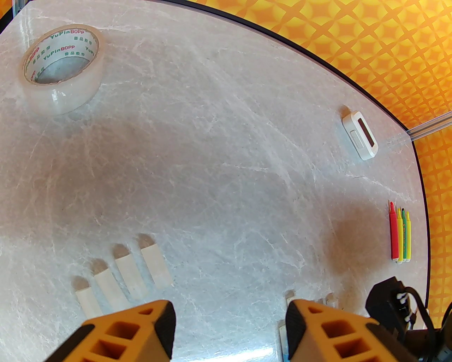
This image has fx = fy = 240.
Which way should the gripper move sideways to back away from the tape roll, left or right, from the camera's view? -> Right.
If this photo were flipped vertically, which side would the tape roll be on, right or left? -> Left.
If the camera fired its flash, would the tape roll catch more of that light than the white digital timer? -> Yes.
Would cropping away the right half of this picture keep the white digital timer in view? -> No.
If this photo were rotated 180 degrees, would the white digital timer end up right of centre? -> No.
If the camera moved only as far as the white digital timer is away, would it still fall short of the tape roll? -> No.
